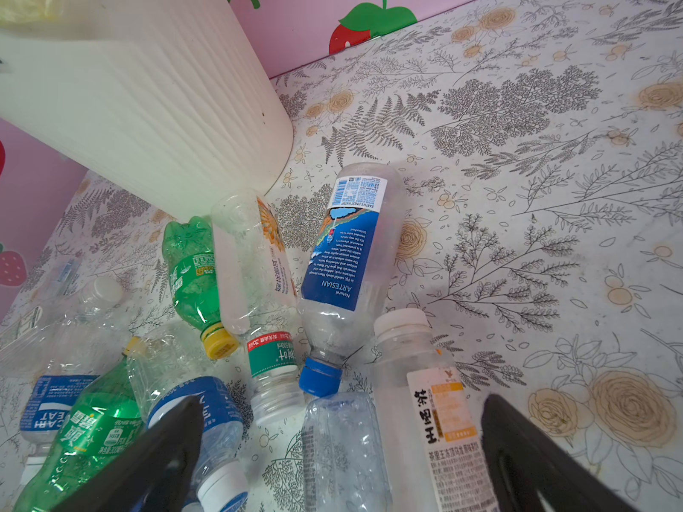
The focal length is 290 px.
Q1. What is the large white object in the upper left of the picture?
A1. A ribbed bin

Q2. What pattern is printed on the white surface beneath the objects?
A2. Flowers and leafy sprigs

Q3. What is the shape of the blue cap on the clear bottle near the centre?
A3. Round, like a short cylinder

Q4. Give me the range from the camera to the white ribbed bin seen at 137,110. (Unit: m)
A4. About 0.248 m from the camera.

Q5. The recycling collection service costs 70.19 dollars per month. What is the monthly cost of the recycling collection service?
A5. The service costs 70.19 dollars per month.

